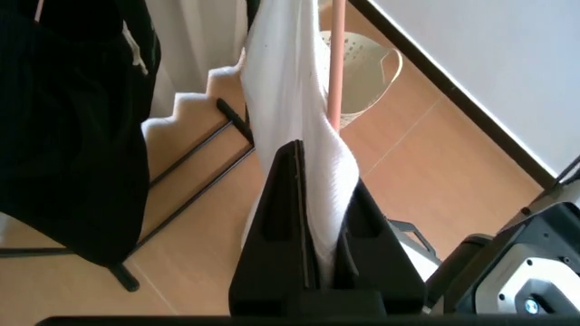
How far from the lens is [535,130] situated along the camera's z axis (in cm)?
130.6

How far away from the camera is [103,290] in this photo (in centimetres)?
110.0

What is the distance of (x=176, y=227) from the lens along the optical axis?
1.187 meters

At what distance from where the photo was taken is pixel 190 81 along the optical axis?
1.192 m

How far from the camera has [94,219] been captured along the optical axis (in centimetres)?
42.1

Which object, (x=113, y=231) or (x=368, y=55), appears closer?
(x=113, y=231)

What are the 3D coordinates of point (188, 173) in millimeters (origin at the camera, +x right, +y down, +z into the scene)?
(-415, 45, 1248)

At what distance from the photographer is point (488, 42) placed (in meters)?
1.230

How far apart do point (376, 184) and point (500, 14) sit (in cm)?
83.0

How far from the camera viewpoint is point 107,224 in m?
0.453

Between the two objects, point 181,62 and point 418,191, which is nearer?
point 181,62

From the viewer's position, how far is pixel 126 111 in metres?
0.399

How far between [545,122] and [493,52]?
38.0 centimetres

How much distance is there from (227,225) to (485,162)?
128.6 centimetres

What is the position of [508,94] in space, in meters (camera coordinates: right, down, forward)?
(0.989, -0.302, 1.290)

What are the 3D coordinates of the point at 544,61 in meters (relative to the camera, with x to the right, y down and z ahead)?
(0.985, -0.388, 1.110)

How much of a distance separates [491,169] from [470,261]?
4.241ft

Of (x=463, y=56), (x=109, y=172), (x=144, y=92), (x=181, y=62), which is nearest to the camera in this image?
(x=109, y=172)

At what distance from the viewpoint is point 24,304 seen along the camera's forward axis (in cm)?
106.5

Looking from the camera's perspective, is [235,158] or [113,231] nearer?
[113,231]

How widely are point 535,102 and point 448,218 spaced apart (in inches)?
23.91

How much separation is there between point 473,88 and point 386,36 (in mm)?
516

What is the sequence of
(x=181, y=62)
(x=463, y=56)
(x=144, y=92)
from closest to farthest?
(x=144, y=92)
(x=181, y=62)
(x=463, y=56)
